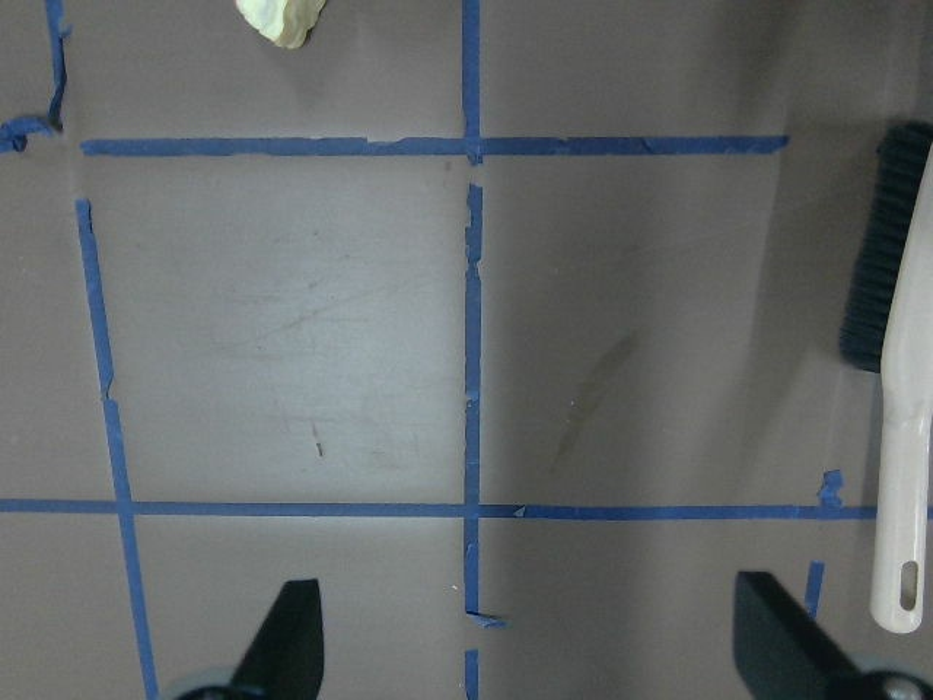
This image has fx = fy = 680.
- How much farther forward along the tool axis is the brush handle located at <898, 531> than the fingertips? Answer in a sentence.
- Along where the gripper points, the separation between its tips and the brush handle located at <898, 531> is 205 mm.
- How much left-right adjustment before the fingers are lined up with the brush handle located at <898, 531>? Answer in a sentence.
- The lateral shift required before the jaws line up with the brush handle located at <898, 531> is 221 mm right.
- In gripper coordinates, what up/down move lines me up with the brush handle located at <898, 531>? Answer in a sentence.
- The up/down offset of the brush handle located at <898, 531> from the tool axis, in the gripper frame, is 64 mm down.
